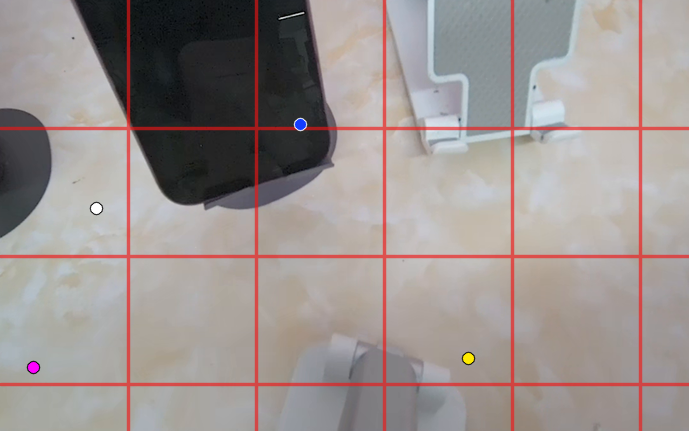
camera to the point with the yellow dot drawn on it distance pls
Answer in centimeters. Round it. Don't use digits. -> seventeen centimetres
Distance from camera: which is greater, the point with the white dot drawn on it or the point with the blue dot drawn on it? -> the point with the white dot drawn on it
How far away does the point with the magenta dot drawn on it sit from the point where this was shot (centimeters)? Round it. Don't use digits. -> seventeen centimetres
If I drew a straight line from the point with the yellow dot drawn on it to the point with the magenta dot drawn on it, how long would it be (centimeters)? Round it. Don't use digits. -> eighteen centimetres
